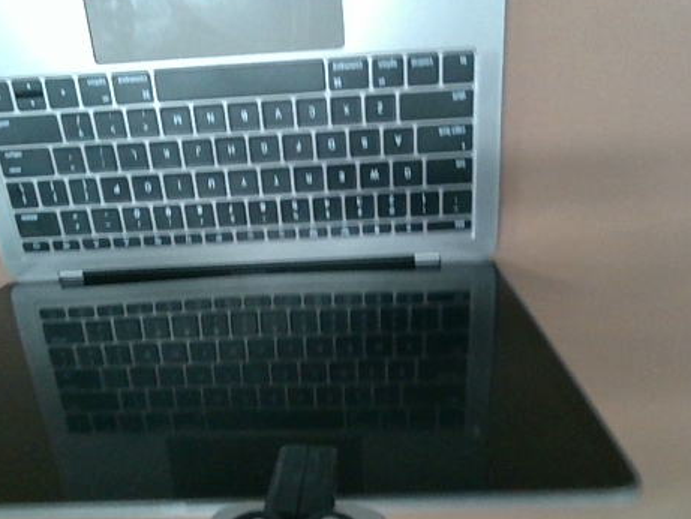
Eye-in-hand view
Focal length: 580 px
Compare the laptop at (x=242, y=179) with the spot at (x=574, y=497): which one is closer to the camera? Reply in plain English.
It's the spot at (x=574, y=497).
How far does the spot at (x=406, y=236) lie from the point of view of this shot? Reply in plain English.
It's 347 millimeters away.
Estimate how far from the lens the spot at (x=493, y=120) is. Reply in plain English.
The depth is 322 millimeters.
